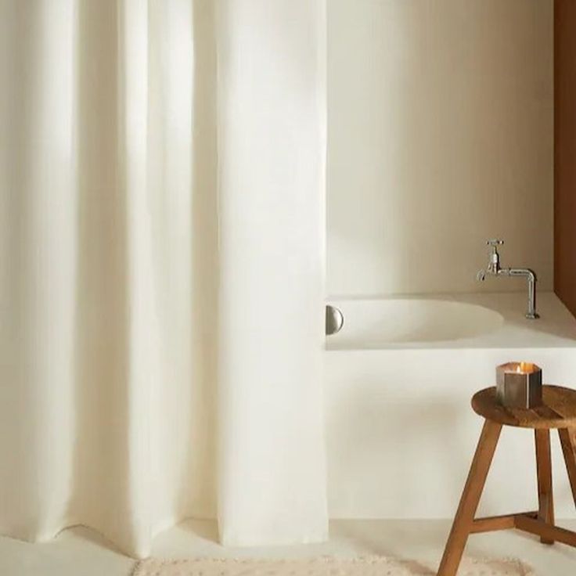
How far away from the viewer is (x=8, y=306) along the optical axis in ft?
8.95

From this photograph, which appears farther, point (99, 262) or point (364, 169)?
point (364, 169)

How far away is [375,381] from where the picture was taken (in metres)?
2.80

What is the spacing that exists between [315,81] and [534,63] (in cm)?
124

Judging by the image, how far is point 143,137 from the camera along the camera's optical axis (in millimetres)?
2617

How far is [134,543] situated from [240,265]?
0.78 metres

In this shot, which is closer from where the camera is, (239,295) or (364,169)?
(239,295)

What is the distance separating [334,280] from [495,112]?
0.82 m

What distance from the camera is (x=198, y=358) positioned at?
9.13 ft

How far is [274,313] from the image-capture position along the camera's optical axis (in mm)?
2643

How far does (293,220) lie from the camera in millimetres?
2635

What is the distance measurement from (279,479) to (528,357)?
76cm

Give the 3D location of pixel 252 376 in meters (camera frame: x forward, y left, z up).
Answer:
(2.65, 0.09, -0.23)

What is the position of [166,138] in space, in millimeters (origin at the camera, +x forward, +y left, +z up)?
(2693, 323, 395)

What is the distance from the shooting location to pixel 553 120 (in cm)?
354

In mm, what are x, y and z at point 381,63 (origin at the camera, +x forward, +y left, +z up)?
(3574, -329, 791)

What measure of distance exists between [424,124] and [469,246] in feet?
1.52

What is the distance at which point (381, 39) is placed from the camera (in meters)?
3.56

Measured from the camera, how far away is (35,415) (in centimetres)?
275

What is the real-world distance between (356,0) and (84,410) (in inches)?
68.5
